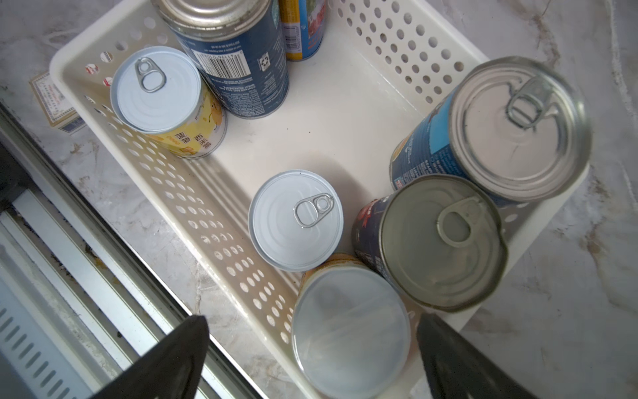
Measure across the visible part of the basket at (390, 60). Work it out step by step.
True size ≈ 25.2 cm
Edges: (177, 233), (444, 19)
Size in pixels = √((444 − 177)² + (233 − 19)²) = 342 px
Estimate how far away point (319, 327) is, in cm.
14.0
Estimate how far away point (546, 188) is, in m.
0.133
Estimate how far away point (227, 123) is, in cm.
24.9
